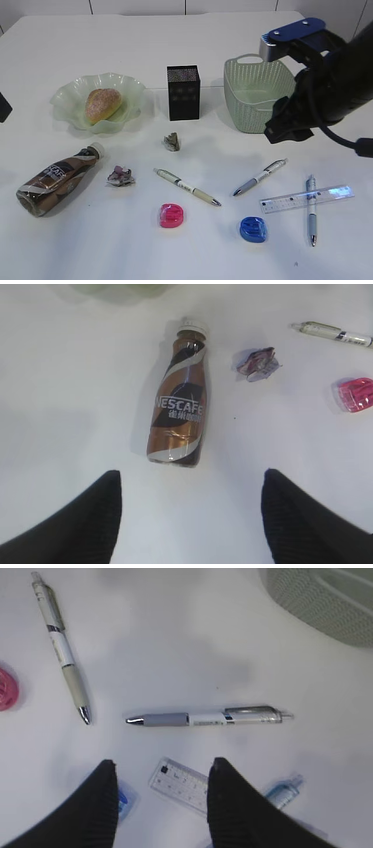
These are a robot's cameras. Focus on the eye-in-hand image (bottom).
Along the gripper's forward direction, how far do the fingertips have left to the grey-barrelled pen @ <209, 717>? (Unit: inches) 6.0 inches in the pointing direction.
Lateral offset direction of the grey-barrelled pen @ <209, 717> relative to the TCP: left or right? Pretty sure it's right.
